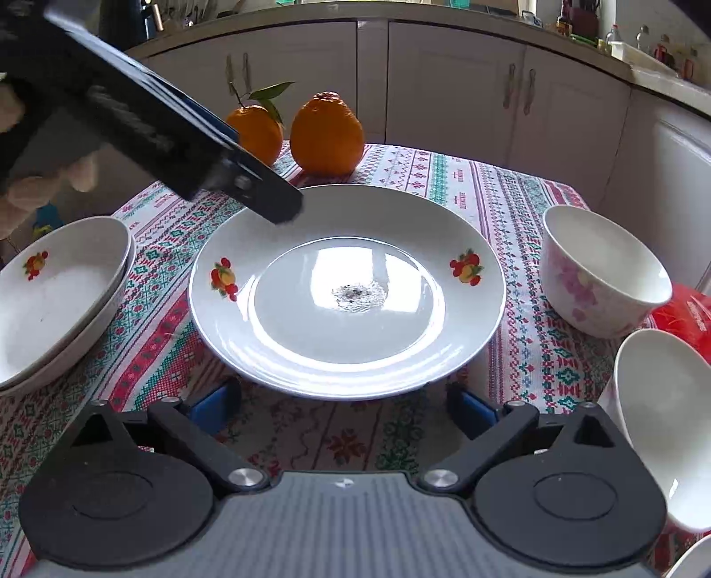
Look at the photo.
The distance between the camera and pixel (103, 128) comes out to 64 millimeters.
From the lens, pixel (81, 299) is about 202 millimeters away.
Comparing how far pixel (83, 428) and pixel (479, 422) are from the camera, the nearer is pixel (83, 428).
From the viewpoint of this photo, pixel (411, 104) is 807 millimeters away.
Measured from the camera, pixel (249, 126) is 314 millimeters away.
